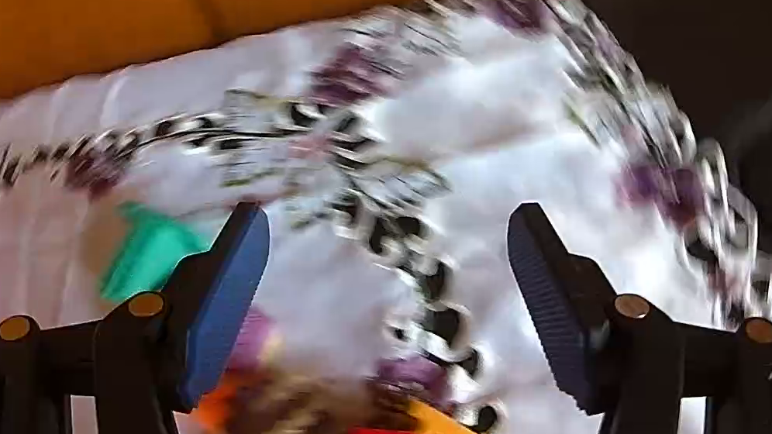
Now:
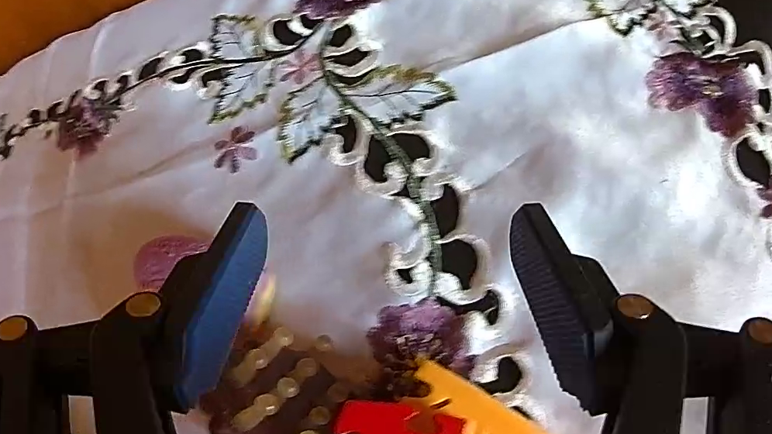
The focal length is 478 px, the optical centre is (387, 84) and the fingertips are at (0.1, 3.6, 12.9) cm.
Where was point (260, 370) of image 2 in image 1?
[277, 400]
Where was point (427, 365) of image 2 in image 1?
[417, 405]
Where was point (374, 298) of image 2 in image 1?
[370, 351]
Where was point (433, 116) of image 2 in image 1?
[428, 202]
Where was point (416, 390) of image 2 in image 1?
[408, 426]
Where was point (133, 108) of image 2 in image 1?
[145, 163]
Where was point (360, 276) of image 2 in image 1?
[358, 332]
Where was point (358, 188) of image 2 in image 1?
[358, 258]
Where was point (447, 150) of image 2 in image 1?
[438, 231]
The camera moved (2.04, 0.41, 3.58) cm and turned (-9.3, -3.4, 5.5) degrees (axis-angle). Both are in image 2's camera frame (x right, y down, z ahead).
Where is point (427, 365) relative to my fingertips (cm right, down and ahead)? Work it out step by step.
In image 1: (417, 405)
Lens distortion: too large to triangulate
Estimated depth ≈ 14.5 cm
Right of the camera ≈ 1.4 cm
Down from the camera ≈ 9.8 cm
Offset = (right, down, depth) - fingertips = (1.4, 9.8, 14.5) - (0.1, 3.6, 12.9) = (1.3, 6.2, 1.6) cm
Would the fingertips close on that exact spot? no
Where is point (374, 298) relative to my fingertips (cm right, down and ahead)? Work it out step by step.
In image 1: (370, 351)
Lens distortion: large, but it mostly cancels out here
Corrected for the turn = (370, 351) rotated by (9.3, 3.4, -5.5) degrees = (419, 256)
Parallax in x = 419 - 374 = 45 px
Pixels from centre = 419 - 387 = 32 px
Depth = (focal length · move right - pixels from centre · move ahead) / parallax = (478 · 2.04 - 32 · 3.58) / 45 = (975.12 - 114.56) / 45 = 860.56 / 45 = 19.1 cm
Right of the camera ≈ -0.5 cm
Down from the camera ≈ 9.2 cm
Offset = (right, down, depth) - fingertips = (-0.5, 9.2, 19.1) - (0.1, 3.6, 12.9) = (-0.6, 5.6, 6.2) cm
Would the fingertips close on that exact spot? no
